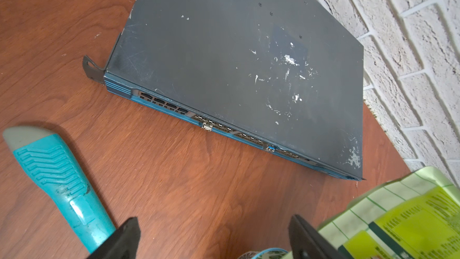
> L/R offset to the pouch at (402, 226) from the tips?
right: 16.5cm
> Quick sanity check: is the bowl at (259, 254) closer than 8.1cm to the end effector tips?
no
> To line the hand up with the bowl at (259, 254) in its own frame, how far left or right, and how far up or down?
right: 5.0cm, down: 12.8cm
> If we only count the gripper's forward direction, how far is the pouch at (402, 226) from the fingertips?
approx. 3.6cm
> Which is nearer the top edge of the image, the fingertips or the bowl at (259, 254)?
the fingertips
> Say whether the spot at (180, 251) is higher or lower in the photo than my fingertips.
lower
